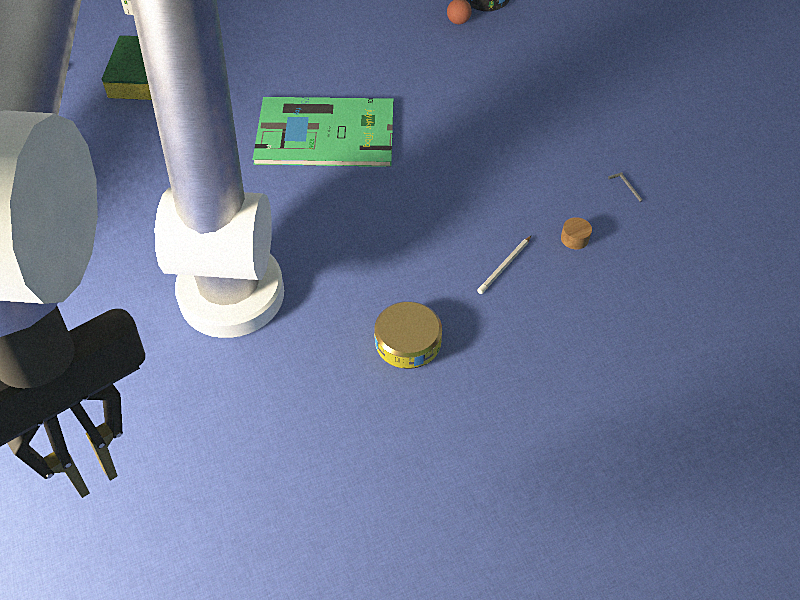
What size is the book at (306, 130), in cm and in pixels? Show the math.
Real span: about 20.7 cm
Opposite edges: (257, 130), (391, 132)
Apparent span = sqrt((391 - 257)^2 + (132 - 130)^2) = 134 px
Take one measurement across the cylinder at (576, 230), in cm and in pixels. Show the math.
Real span: about 4.4 cm
Opposite edges: (572, 248), (580, 218)
Apparent span = sqrt((580 - 572)^2 + (248 - 218)^2) = 31 px
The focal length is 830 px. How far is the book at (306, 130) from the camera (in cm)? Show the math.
Depth = focal length * real span / apparent span = 830 * 20.7 / 134 = 128.2 cm
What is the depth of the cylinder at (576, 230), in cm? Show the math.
Depth = focal length * real span / apparent span = 830 * 4.4 / 31 = 117.8 cm
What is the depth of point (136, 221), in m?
1.189
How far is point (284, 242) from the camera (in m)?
1.167
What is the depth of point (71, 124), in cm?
47.3
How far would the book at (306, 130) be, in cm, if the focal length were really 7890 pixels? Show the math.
Depth = focal length * real span / apparent span = 7890 * 20.7 / 134 = 1218.8 cm
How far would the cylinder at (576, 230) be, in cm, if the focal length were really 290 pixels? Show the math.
Depth = focal length * real span / apparent span = 290 * 4.4 / 31 = 41.2 cm
